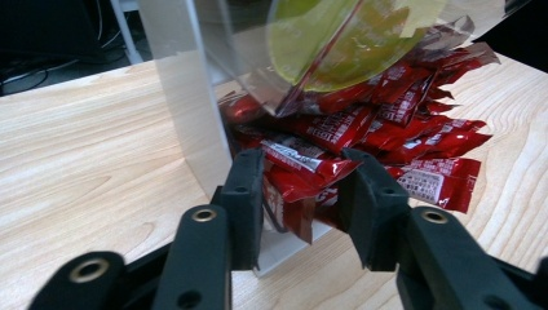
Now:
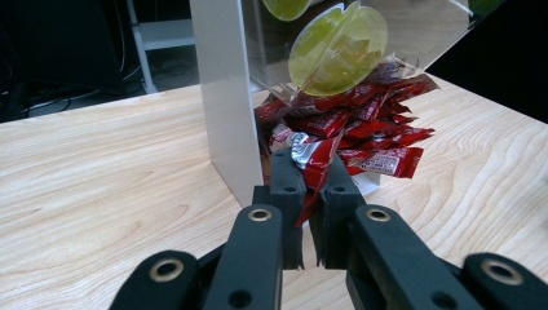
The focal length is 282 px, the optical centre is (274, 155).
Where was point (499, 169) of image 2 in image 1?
[541, 155]
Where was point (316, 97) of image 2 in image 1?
[320, 94]
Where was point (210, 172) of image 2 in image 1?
[183, 174]
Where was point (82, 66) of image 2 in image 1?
[54, 33]
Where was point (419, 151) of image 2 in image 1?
[474, 166]
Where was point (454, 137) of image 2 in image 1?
[482, 113]
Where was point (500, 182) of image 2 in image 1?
[544, 173]
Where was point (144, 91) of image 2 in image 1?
[127, 59]
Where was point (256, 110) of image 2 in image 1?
[224, 112]
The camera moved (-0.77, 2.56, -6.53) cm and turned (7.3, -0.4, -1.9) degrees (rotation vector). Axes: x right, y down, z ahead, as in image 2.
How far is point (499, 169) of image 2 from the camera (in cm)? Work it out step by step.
Match in image 1: (541, 155)
Lens distortion: small
Without the rotation = (541, 155) rotated by (-7.3, 0.4, 1.9) degrees = (547, 200)
Disparity in x = 547 − 499 = 48 px
Pixels from centre = 547 − 274 = 273 px
Depth = (focal length × move right − pixels from centre × move ahead) / disparity = (282 × (-0.77) − 273 × (-6.53)) / 48 = (-217.14 − (-1782.69)) / 48 = 1565.55 / 48 = 32.6 cm
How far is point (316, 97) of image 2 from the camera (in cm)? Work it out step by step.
Match in image 1: (320, 94)
Lens distortion: small
Without the rotation = (320, 94) rotated by (-7.3, 0.4, 1.9) degrees = (323, 132)
Disparity in y = 132 − 97 = 35 px
Pixels from centre = 132 − 155 = -23 px
Depth = (focal length × move down − pixels from centre × move ahead) / disparity = (282 × 2.56 − (-23) × (-6.53)) / 35 = (721.92 − 150.19) / 35 = 571.73 / 35 = 16.3 cm
